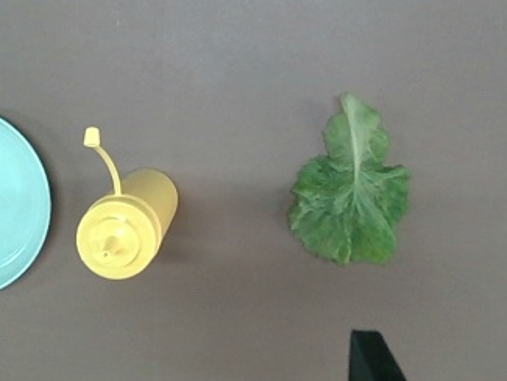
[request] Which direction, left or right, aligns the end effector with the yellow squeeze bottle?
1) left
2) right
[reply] 1)
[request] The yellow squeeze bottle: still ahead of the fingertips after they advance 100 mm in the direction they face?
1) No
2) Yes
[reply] 2)
